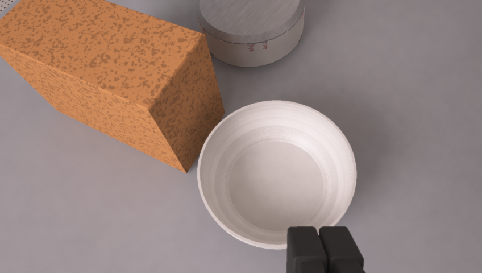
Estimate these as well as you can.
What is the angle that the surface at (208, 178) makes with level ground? 67 degrees
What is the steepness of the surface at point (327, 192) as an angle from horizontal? 42 degrees
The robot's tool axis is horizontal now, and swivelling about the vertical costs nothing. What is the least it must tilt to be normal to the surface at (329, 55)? 90 degrees
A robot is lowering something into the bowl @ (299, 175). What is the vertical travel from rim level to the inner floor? 0.03m
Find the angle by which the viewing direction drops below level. 61 degrees
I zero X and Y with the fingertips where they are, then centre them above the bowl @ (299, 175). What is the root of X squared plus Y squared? 0.06m
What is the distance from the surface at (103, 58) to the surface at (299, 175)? 0.13m
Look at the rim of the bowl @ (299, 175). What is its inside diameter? 0.09m
